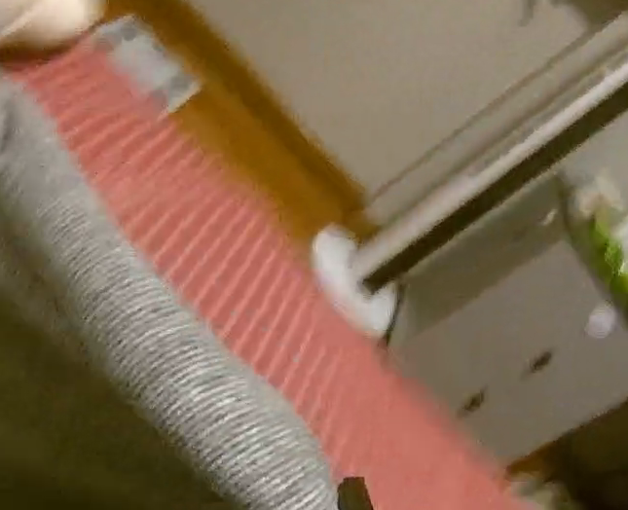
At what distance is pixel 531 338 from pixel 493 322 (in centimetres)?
8.8

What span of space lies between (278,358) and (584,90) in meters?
1.175

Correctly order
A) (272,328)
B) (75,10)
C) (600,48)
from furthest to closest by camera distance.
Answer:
(600,48) > (272,328) > (75,10)

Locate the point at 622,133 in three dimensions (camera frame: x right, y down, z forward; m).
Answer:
(0.720, -0.297, 1.570)

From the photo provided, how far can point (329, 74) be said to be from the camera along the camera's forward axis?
5.846 feet

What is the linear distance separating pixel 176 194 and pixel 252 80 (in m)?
1.409

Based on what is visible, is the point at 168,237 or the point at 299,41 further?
the point at 299,41

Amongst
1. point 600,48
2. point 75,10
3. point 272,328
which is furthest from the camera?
point 600,48

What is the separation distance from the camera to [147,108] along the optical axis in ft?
1.702

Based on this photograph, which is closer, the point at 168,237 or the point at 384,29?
the point at 168,237

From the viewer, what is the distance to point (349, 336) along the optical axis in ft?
1.819

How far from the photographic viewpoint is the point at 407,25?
1.695m

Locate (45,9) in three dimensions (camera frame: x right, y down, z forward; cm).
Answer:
(-15.2, -14.3, 37.4)

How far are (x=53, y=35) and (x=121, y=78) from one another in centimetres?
10.0

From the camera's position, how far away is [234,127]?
1794mm

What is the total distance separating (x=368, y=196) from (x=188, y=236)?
1.443 m

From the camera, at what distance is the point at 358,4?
1.698 metres

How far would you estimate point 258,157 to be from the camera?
5.885 feet

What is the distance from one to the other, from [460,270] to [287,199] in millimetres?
474

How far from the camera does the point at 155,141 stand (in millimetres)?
500

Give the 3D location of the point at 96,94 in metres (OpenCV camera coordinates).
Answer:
(-0.148, -0.112, 0.473)

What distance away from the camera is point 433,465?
533mm
